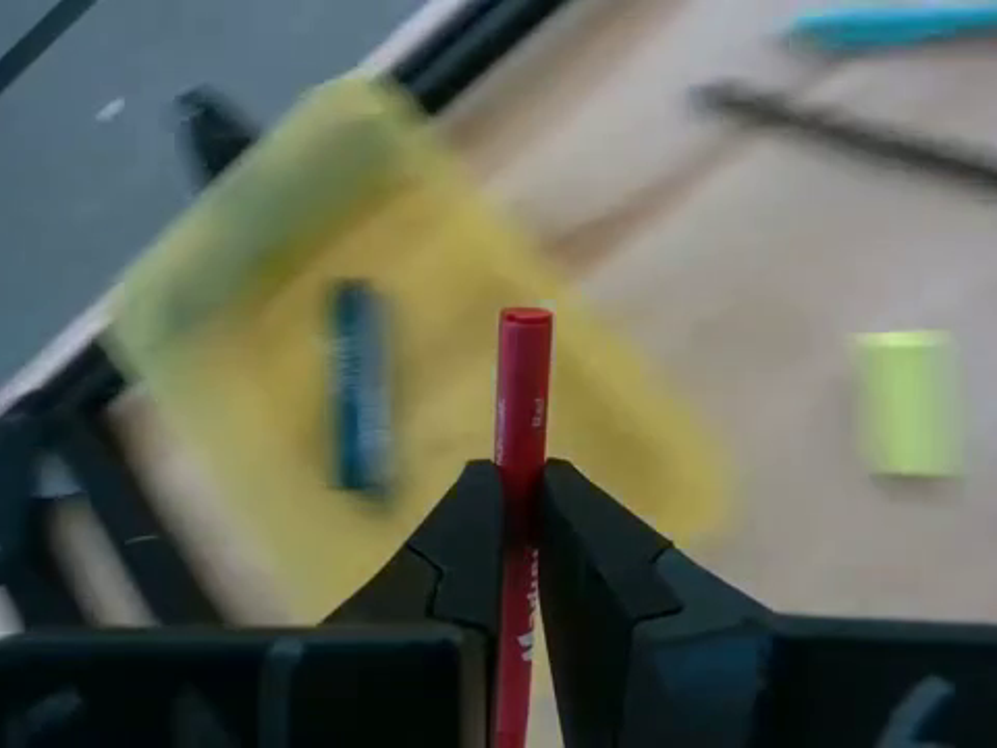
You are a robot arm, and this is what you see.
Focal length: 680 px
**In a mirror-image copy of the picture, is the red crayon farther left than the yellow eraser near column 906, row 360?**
No

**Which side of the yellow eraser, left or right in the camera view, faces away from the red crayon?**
Right

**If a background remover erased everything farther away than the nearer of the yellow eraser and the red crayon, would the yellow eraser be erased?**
Yes

